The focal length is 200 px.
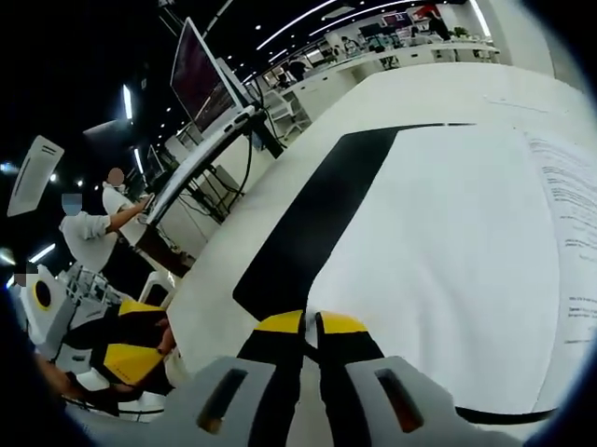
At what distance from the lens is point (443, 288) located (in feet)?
0.328

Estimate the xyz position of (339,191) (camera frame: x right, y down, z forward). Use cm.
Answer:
(3.9, -4.3, 22.9)

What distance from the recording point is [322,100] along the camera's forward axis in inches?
83.19

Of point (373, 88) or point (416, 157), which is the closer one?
point (416, 157)

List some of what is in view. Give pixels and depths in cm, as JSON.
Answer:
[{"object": "folder", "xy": [317, 215], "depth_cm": 22.1}, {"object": "page", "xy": [449, 261], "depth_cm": 10.8}]

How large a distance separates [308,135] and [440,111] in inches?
11.92

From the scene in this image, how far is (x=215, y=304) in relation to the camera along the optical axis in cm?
21.5

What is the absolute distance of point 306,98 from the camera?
2.194 meters

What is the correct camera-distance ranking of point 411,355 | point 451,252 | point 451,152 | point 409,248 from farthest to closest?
point 451,152 > point 409,248 > point 451,252 > point 411,355

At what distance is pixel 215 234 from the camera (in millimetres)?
346

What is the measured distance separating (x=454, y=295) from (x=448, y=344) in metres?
0.031

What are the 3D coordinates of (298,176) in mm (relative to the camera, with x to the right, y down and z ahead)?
(-12, -83, 311)

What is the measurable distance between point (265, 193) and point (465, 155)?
12.16 inches

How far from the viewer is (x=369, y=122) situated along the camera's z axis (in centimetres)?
31.8

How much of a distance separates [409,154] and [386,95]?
0.323m

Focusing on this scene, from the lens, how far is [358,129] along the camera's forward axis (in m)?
0.318

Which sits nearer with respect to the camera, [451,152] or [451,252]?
[451,252]

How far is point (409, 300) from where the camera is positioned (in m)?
0.110
